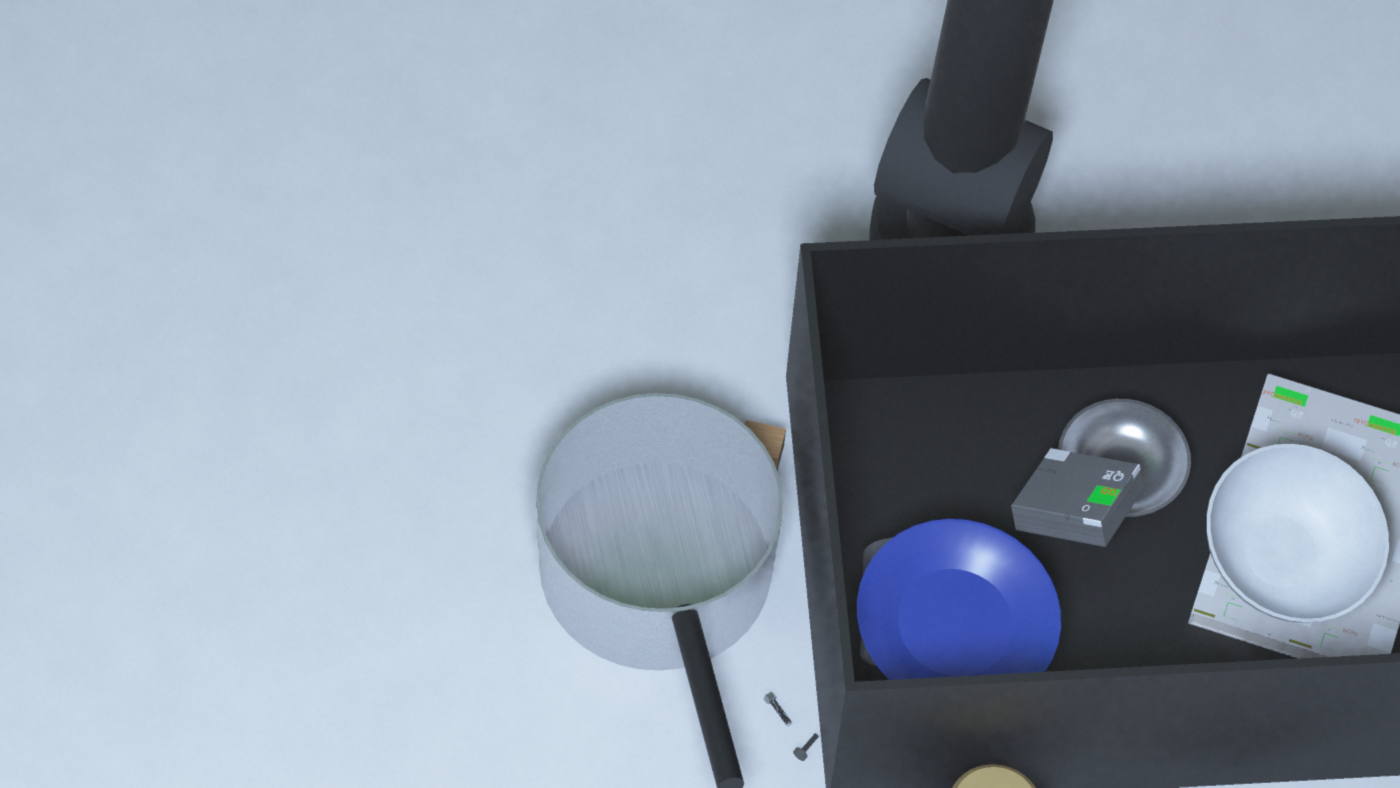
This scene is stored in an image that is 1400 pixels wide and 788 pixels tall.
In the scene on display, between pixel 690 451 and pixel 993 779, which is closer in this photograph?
pixel 993 779

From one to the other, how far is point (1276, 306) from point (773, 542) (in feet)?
1.61

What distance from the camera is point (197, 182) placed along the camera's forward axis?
374.9 centimetres

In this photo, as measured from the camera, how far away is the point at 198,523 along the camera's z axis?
3.59 metres

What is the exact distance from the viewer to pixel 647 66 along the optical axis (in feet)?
12.55

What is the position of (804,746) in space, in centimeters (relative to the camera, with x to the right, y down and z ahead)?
(8.5, 28.7, 350.0)

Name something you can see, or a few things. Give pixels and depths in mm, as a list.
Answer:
- box (1077,497): 3535 mm
- bowl (1297,533): 3583 mm

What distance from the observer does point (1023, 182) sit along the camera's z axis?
359.1 centimetres

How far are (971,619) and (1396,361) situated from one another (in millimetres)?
485

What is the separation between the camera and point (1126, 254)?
352.4cm

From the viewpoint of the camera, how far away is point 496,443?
3634 mm

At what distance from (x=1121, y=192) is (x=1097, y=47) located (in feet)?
0.50

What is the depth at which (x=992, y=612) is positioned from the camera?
11.451 feet

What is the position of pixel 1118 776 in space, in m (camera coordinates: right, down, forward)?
(0.338, 0.309, 3.474)

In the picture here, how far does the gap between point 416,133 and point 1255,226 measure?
29.87 inches

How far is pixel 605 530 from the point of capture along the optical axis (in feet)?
11.79

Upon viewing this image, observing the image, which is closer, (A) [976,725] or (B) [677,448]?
(A) [976,725]

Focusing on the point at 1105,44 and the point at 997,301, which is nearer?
the point at 997,301
